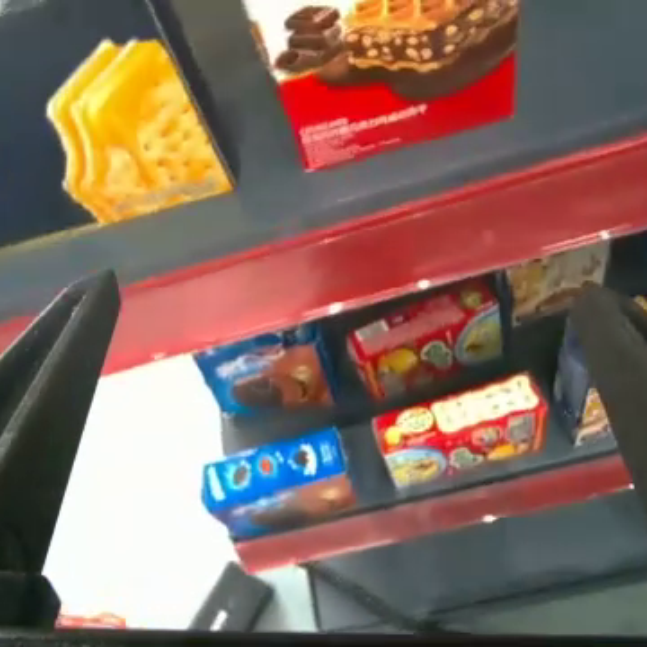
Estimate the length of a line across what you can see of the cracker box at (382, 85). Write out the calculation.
True span ≈ 9.8 cm
Opposite edges: (279, 85), (513, 85)
Span in pixels = 513 − 279 = 234 px
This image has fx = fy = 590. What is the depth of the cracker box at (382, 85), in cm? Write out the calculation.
Depth = focal length × true span / span in pixels = 590 × 9.8 / 234 = 24.7 cm
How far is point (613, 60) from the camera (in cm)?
26.3
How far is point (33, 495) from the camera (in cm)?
8.6
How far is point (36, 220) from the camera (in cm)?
28.1
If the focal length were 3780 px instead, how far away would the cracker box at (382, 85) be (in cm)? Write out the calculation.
Depth = focal length × true span / span in pixels = 3780 × 9.8 / 234 = 158.3 cm
